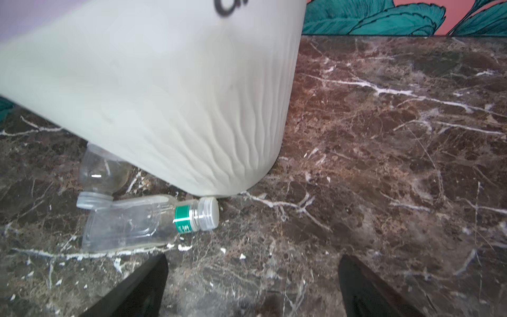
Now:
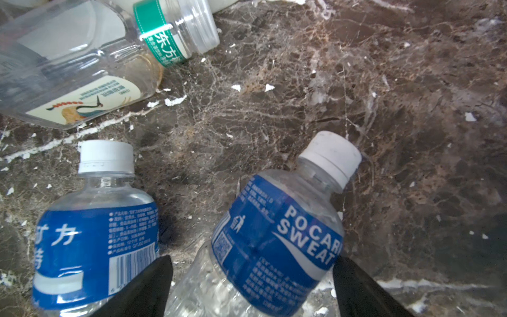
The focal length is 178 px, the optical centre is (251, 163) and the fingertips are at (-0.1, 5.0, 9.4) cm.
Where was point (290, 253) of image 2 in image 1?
out of view
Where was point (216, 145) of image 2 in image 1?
[201, 289]
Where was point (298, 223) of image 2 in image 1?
out of view
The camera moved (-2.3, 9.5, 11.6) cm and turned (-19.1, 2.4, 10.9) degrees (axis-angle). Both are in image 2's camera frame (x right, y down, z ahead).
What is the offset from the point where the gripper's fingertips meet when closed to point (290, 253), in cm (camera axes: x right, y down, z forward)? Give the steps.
In image 1: out of view, so can't triangulate
Depth ≈ 7.9 cm
Right of the camera ≈ 1.7 cm
Down from the camera ≈ 3.7 cm
From the fingertips = (right, down, depth) − fingertips = (1.7, 3.7, 7.9) − (-0.1, 5.0, 9.4) = (1.8, -1.3, -1.5) cm
Between the fingers? no
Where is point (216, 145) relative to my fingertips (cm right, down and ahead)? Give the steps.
In image 1: (201, 289)
Lens distortion: small, but non-square pixels can throw off triangulation
Depth ≈ 15.4 cm
Right of the camera = (x − centre x) × depth ÷ focal length = (216 − 251) × 15.4 ÷ 178 = -3.0 cm
Down from the camera = (y − centre y) × depth ÷ focal length = (145 − 163) × 15.4 ÷ 178 = -1.6 cm
From the fingertips = (right, down, depth) − fingertips = (-3.0, -1.6, 15.4) − (-0.1, 5.0, 9.4) = (-2.9, -6.6, 6.0) cm
Between the fingers? no
